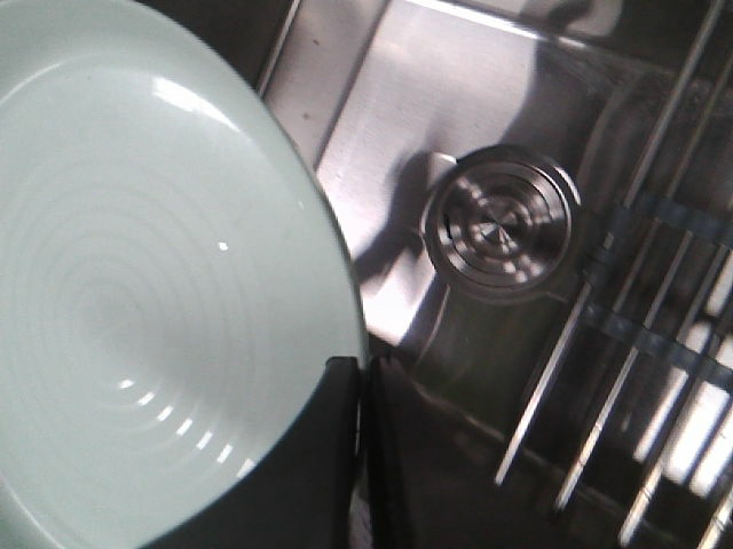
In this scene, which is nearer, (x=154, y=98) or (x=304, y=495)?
(x=304, y=495)

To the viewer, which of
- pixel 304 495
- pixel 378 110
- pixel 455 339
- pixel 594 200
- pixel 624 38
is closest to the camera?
pixel 304 495

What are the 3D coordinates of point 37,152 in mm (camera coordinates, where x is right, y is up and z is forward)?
(-100, 32, 174)

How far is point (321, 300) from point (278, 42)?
1.606ft

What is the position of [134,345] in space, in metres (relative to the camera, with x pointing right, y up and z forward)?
(-0.069, -0.027, 0.171)

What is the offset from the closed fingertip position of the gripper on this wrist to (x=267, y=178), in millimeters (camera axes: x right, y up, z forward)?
(-26, 50, 27)

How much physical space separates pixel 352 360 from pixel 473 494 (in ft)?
0.154

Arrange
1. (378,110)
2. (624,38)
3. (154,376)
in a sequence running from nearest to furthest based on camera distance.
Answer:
(154,376) < (624,38) < (378,110)

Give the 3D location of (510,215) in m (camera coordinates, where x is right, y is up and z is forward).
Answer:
(0.125, 0.036, 0.489)

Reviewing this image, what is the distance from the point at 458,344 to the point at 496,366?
37 mm

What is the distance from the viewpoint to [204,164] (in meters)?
0.154

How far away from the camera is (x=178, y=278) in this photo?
163mm

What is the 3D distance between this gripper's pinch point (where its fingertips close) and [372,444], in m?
0.022

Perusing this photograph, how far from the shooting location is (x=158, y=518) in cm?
16.8

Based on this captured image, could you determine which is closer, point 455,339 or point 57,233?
point 57,233

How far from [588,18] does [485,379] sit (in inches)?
11.65

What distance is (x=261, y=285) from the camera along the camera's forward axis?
0.501ft

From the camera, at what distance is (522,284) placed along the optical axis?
48.1cm

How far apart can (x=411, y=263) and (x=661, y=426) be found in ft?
0.809

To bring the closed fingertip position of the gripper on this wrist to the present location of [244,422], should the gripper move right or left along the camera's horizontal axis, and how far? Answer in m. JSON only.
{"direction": "left", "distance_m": 0.034}

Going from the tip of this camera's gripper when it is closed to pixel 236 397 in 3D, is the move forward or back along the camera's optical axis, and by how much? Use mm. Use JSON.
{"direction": "forward", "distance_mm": 38}

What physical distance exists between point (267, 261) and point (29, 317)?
3.58 inches

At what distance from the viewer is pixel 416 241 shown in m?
0.522

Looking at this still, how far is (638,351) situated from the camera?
33.1 cm

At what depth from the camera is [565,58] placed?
46.3 centimetres

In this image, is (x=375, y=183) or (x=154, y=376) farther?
(x=375, y=183)

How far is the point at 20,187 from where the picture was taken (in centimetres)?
17.8
